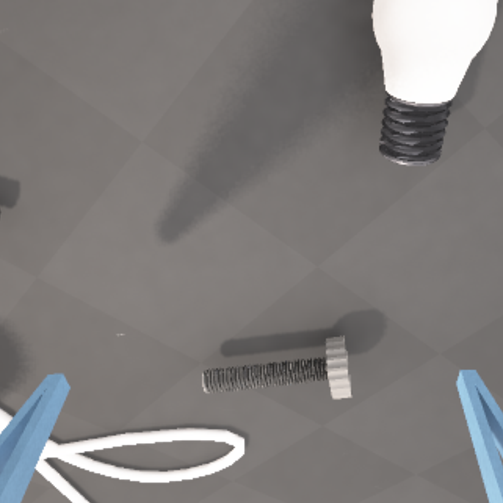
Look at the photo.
| camera depth of the bulb | 8.3 cm |
| forward distance from fingertips along the gripper's axis to the spot at (273, 27) | 3.5 cm |
| TCP lateral offset to the bolt @ (287, 373) | right 0.5 cm |
